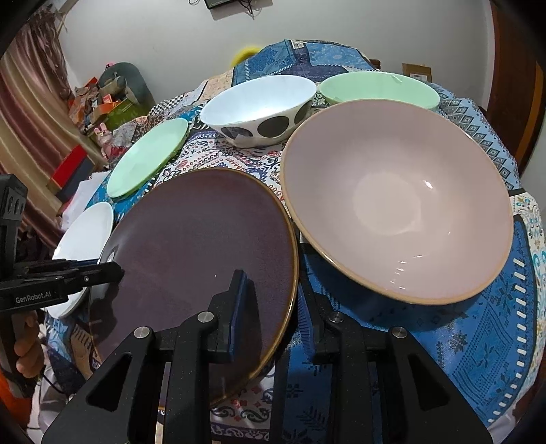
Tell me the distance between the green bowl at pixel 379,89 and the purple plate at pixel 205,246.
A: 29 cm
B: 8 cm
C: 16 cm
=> A
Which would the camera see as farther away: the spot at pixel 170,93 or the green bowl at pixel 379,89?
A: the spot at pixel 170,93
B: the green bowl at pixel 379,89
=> A
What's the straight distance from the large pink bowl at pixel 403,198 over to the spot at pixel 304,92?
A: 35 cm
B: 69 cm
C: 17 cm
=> C
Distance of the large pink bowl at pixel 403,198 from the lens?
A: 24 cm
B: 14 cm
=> B
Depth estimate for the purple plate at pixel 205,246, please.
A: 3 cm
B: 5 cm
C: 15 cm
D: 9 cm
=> C
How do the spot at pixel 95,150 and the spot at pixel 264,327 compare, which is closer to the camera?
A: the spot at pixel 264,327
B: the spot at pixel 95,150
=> A
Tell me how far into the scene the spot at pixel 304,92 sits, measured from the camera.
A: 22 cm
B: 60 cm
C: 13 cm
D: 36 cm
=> A
